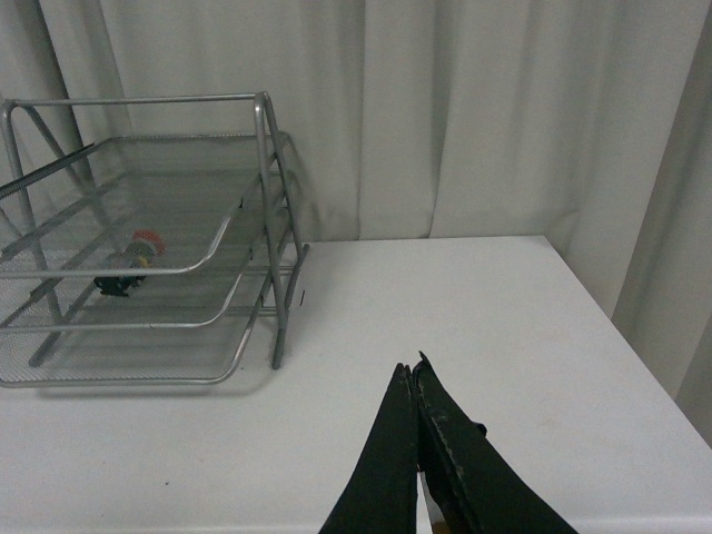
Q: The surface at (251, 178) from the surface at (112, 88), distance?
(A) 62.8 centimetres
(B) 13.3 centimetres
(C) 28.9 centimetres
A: C
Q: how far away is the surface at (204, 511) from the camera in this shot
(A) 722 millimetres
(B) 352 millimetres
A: B
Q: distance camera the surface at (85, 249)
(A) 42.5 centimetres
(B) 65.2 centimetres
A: A
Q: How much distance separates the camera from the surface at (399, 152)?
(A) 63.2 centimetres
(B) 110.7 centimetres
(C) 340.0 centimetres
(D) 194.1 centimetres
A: A
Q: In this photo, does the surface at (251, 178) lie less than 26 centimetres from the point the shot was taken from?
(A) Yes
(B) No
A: B
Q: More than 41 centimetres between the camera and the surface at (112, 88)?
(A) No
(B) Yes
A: B
